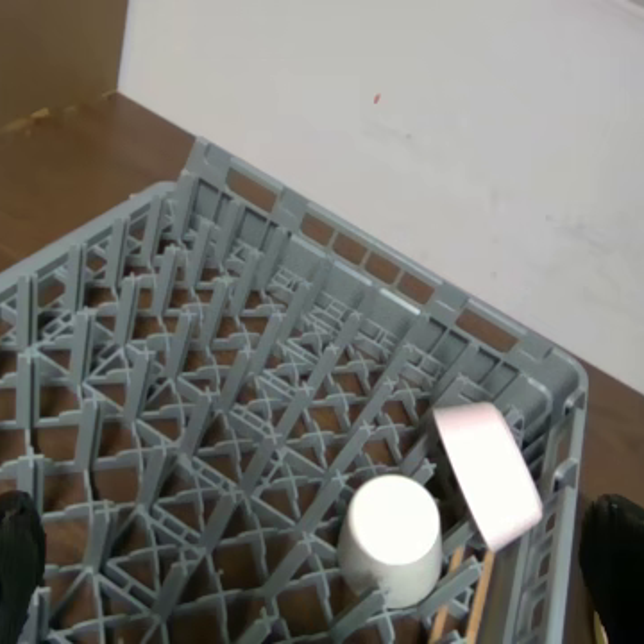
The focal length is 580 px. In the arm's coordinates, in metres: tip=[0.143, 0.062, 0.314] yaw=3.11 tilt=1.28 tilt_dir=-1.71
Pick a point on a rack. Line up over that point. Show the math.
Rack: at (88, 412)
Spot straight below the gripper: below the picture
Error right in the picture ≈ -0.064 m
Error up in the picture ≈ 0.217 m
Picture right, in the arm's axes = (cos(yaw), sin(yaw)) = (cos(3.11), sin(3.11)) = (-1.000, 0.032)
Picture up, in the arm's axes = (-sin(yaw), cos(yaw)) = (-0.032, -1.000)
Move = error right × picture right + error up × picture up = -0.064 × (-1.000, 0.032) + 0.217 × (-0.032, -1.000) = (0.057, -0.219) m
Goal = tip + move = (0.143, 0.062) + (0.057, -0.219) = (0.200, -0.157) m
Distance to move = √(0.057² + (-0.219)²) = 0.226 m
Lined up before moving (within 0.02 m)? 0.226 ≥ 0.02, so no
